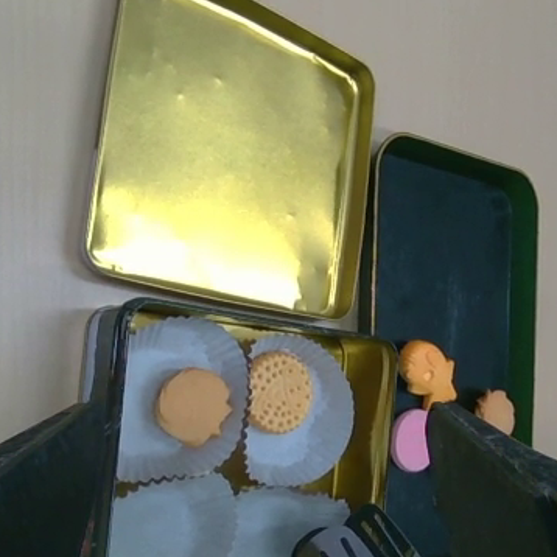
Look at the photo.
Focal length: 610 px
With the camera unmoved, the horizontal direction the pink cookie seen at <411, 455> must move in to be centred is left.
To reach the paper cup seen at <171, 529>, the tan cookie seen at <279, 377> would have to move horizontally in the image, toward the left.
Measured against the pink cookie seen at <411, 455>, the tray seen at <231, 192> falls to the left in the image.
